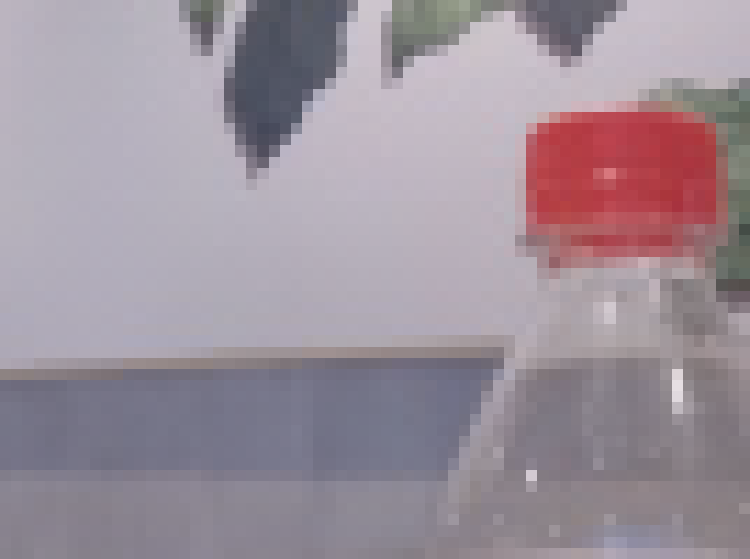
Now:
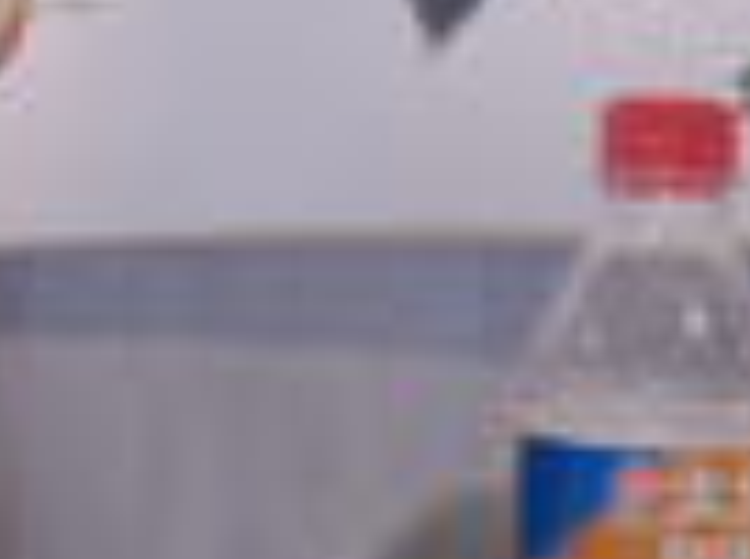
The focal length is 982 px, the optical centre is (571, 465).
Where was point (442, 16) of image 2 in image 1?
[262, 140]
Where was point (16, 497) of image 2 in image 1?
out of view
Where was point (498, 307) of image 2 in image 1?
[328, 426]
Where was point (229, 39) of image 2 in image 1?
[61, 170]
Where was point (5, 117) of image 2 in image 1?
out of view
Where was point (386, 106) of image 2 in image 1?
[212, 231]
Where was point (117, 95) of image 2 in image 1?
out of view
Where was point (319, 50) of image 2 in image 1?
[146, 178]
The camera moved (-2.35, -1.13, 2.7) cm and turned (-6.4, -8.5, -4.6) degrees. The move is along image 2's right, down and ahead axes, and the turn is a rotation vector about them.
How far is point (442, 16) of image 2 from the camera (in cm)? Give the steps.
Match in image 1: (262, 140)
Lens distortion: too large to triangulate
Estimated depth ≈ 123.5 cm
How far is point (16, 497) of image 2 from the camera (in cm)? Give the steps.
Match in image 1: out of view, so can't triangulate
Estimated depth ≈ 167.8 cm
